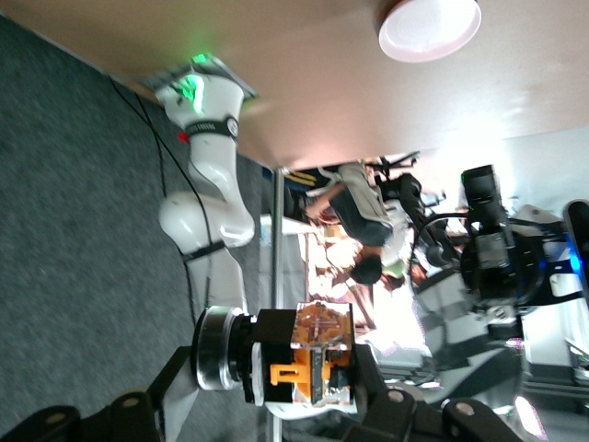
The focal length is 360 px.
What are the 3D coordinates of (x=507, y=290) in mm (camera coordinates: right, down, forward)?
(164, 51, 277)

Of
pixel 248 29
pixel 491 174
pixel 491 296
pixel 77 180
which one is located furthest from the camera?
pixel 77 180

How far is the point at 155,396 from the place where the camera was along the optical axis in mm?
118

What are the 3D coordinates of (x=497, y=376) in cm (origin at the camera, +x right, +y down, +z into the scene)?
(16.0, 12.1, 28.3)

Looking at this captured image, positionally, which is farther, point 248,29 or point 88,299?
point 88,299

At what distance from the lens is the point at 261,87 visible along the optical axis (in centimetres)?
92.6

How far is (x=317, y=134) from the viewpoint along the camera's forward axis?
1.233 metres

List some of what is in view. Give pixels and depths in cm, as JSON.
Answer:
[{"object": "orange switch", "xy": [317, 367], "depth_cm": 13.6}]

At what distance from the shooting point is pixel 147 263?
1.005 metres

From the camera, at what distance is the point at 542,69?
2.824 feet

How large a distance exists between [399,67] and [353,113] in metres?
0.247

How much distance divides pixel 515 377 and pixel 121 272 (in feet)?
2.961

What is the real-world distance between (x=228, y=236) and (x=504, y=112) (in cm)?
91.1

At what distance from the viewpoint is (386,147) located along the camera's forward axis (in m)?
1.360

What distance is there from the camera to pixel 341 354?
139 millimetres

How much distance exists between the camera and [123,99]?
933 millimetres

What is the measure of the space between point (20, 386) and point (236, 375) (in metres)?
0.818

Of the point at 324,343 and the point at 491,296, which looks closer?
the point at 324,343
